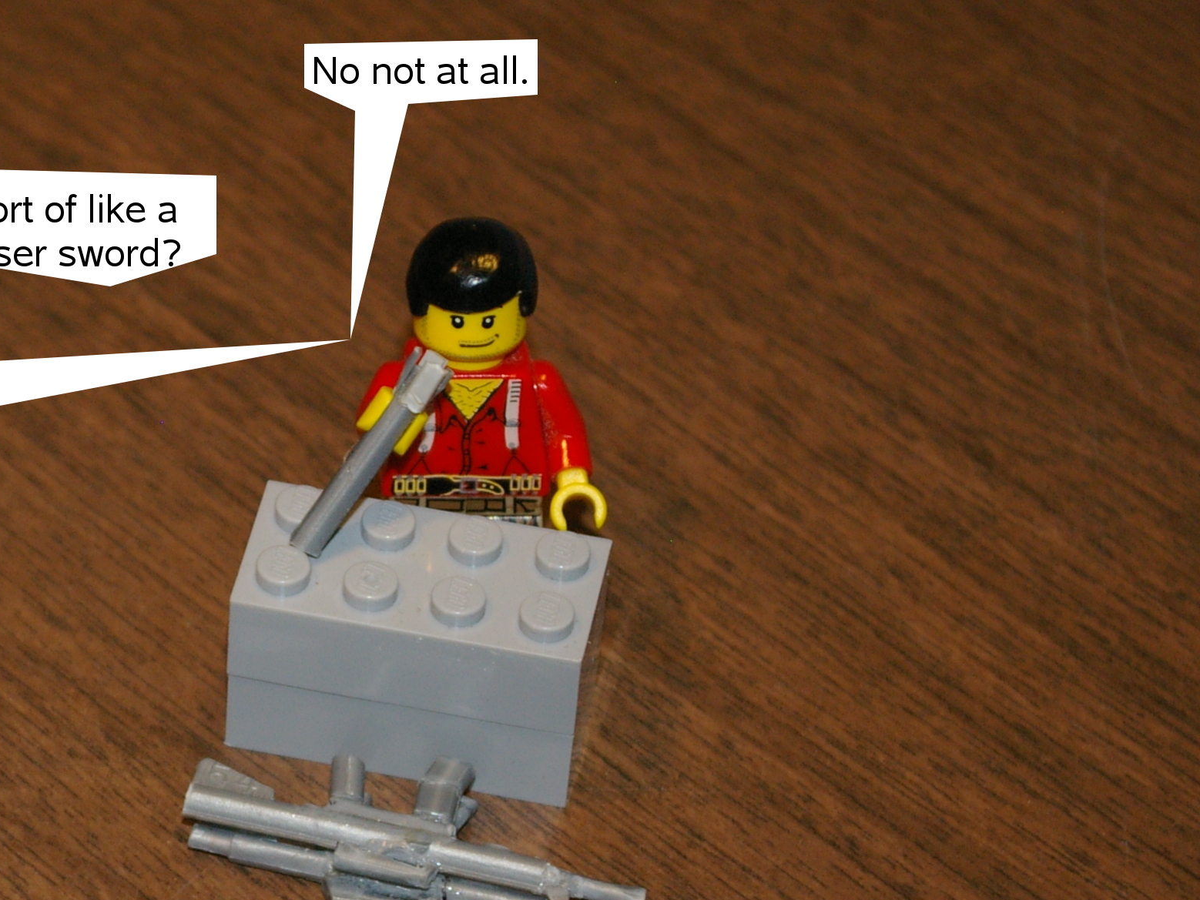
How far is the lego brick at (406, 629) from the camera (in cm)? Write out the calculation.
Edge pixels: (237, 575), (591, 639)
Actual size ≈ 3.3 cm
Apparent size = sqrt((591 - 237)^2 + (639 - 575)^2) = 360 px
Focal length ≈ 5270 px
Depth = focal length * actual size / apparent size = 5270 * 3.3 / 360 = 48.3 cm
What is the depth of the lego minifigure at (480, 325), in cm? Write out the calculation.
Edge pixels: (446, 220), (533, 525)
Actual size ≈ 2.9 cm
Apparent size = sqrt((533 - 446)^2 + (525 - 220)^2) = 317 px
Depth = focal length * actual size / apparent size = 5270 * 2.9 / 317 = 48.2 cm
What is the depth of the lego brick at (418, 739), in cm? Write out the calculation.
Edge pixels: (226, 711), (569, 772)
Actual size ≈ 3.2 cm
Apparent size = sqrt((569 - 226)^2 + (772 - 711)^2) = 348 px
Depth = focal length * actual size / apparent size = 5270 * 3.2 / 348 = 48.5 cm
